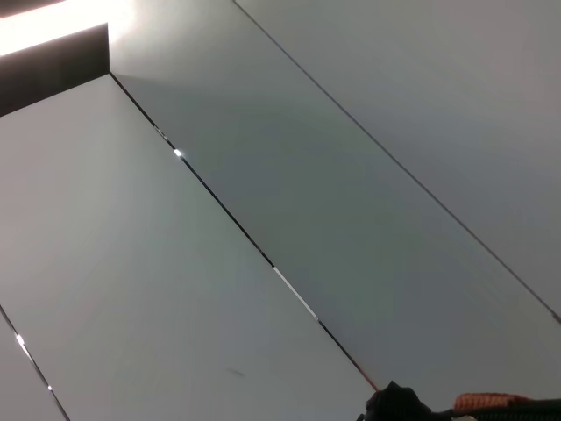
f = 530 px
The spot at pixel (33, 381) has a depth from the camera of 0.797 m.
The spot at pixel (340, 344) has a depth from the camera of 0.908 m.
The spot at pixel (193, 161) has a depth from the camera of 1.038 m.
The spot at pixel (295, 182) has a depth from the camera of 0.805 m.
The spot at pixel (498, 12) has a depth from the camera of 0.454 m.
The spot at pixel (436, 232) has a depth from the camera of 0.627 m.
